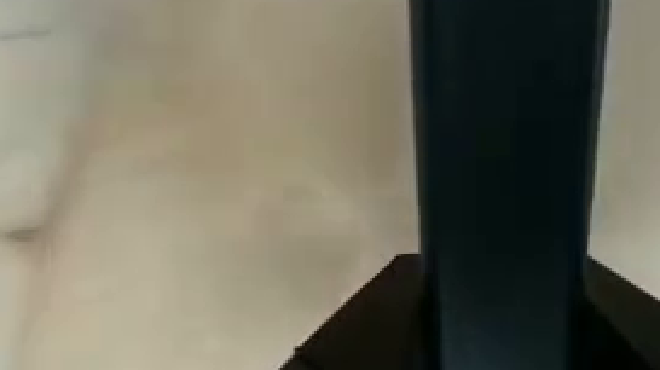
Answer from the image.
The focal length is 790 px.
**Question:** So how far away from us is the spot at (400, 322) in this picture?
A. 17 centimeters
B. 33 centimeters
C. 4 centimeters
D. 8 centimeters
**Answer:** D. 8 centimeters

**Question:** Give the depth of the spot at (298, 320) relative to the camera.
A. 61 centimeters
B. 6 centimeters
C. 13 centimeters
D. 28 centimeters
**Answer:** C. 13 centimeters

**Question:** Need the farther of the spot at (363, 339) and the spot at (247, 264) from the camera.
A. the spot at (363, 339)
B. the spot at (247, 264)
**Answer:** B. the spot at (247, 264)

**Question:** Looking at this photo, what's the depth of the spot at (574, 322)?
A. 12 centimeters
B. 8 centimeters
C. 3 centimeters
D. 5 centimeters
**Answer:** B. 8 centimeters

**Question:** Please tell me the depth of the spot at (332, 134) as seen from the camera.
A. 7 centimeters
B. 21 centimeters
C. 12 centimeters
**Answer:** C. 12 centimeters

